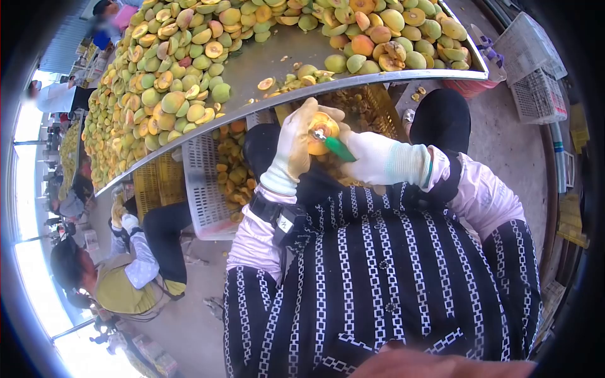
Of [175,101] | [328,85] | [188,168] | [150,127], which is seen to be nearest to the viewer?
[328,85]

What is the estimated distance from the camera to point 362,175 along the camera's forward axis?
9.29 inches

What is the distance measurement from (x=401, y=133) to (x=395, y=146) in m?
0.362

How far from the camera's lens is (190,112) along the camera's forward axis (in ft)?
1.539

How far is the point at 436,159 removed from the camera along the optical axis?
184 mm

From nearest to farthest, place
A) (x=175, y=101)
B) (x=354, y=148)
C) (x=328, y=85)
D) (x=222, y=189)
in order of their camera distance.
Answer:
(x=354, y=148), (x=328, y=85), (x=175, y=101), (x=222, y=189)

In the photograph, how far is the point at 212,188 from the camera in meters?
0.855

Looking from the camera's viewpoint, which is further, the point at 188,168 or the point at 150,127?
the point at 188,168

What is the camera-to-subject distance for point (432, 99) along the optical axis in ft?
1.067

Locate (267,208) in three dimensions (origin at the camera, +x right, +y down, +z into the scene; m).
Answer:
(-0.049, 0.028, 0.282)

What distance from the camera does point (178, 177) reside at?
974 millimetres

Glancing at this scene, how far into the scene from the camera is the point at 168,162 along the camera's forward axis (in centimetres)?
90.8

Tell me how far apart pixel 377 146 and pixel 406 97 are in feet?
2.443

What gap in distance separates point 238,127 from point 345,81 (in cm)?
62.2

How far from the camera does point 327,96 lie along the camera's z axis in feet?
2.578

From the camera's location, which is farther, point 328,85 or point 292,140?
point 328,85

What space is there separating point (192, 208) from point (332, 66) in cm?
71.0

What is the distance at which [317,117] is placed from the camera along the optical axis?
0.262 metres

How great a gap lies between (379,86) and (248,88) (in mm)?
394

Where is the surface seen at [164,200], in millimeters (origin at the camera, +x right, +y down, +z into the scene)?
(-694, 55, 807)

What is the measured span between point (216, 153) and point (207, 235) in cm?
41.9

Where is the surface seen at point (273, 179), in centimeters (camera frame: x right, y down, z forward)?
(-3.9, -1.4, 27.9)

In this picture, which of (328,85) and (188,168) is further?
(188,168)
